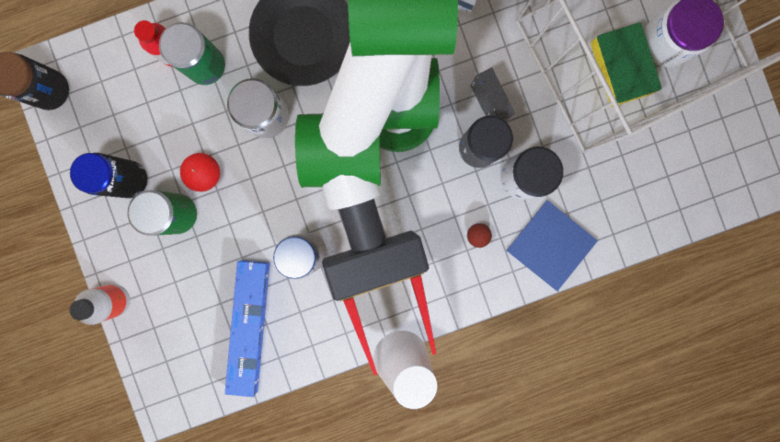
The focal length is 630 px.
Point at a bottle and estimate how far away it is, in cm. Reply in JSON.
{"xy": [100, 304], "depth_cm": 93.3}
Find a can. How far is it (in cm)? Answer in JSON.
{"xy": [191, 53], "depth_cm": 90.1}
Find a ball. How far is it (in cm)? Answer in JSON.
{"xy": [479, 235], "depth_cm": 98.3}
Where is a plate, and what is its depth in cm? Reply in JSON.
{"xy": [300, 39], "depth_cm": 101.9}
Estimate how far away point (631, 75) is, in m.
0.985
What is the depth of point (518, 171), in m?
0.913
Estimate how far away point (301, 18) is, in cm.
101.9
